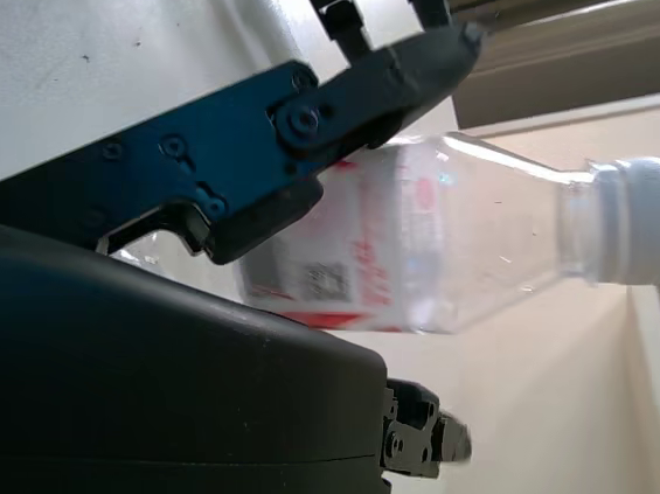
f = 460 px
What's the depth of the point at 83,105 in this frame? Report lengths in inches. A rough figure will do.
Estimated at 6 in.
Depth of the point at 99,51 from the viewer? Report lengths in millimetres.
Maybe 164 mm.
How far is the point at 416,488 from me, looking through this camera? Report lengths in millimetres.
Somewhere near 485 mm.
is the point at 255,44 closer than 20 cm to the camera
no
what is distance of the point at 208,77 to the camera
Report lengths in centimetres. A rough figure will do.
Roughly 21 cm.
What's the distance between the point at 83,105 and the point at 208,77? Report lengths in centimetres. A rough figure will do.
That's roughly 7 cm.
